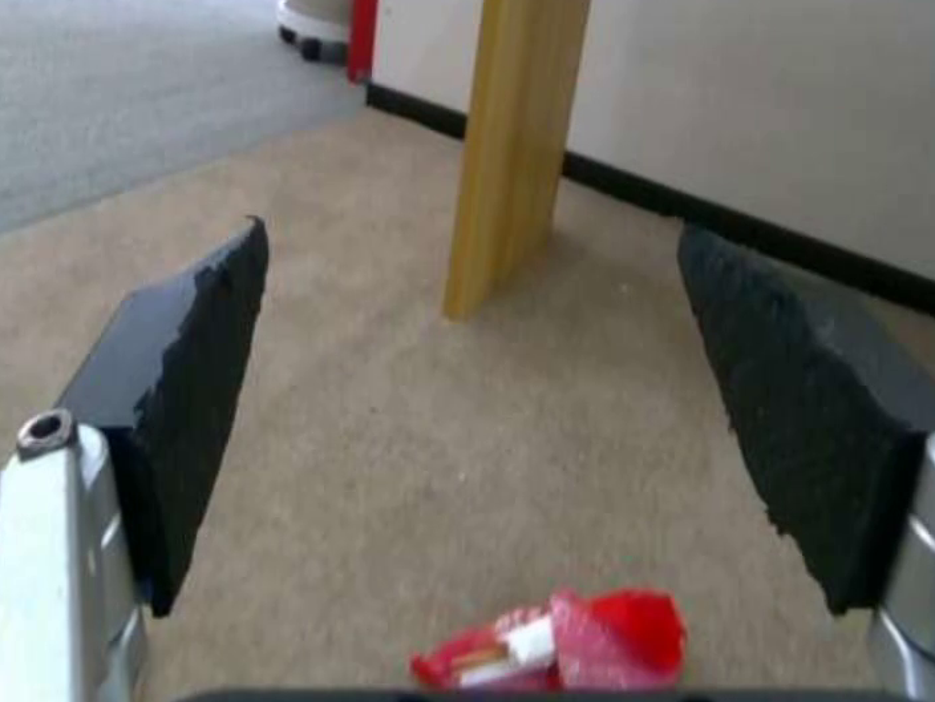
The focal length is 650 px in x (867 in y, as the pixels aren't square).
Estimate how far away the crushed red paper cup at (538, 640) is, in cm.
52.3
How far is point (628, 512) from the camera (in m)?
0.667
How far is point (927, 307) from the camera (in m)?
1.178
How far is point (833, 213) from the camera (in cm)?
123.3
